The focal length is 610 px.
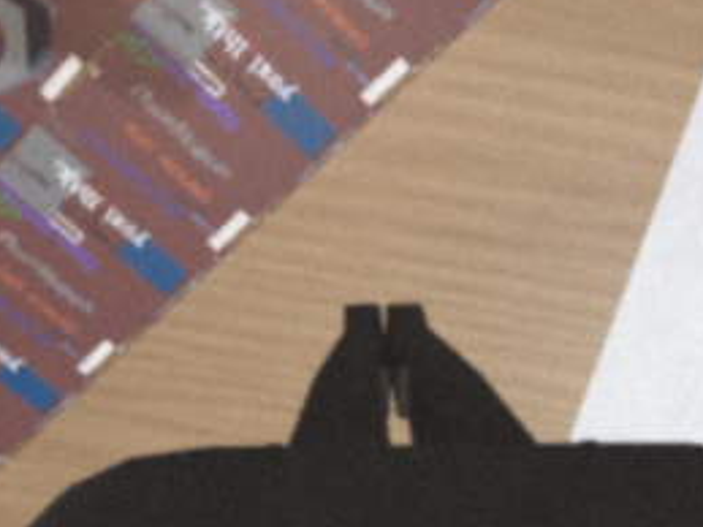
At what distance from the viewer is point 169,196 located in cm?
16.7

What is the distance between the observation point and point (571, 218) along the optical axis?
19.7 cm

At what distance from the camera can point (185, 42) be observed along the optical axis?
0.149 metres

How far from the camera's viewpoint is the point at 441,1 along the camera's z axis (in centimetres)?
14.6

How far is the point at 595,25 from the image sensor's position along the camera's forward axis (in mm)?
171

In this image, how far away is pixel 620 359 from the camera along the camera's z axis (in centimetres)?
117.5

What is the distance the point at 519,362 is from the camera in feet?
0.720

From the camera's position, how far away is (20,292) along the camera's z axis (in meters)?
0.179
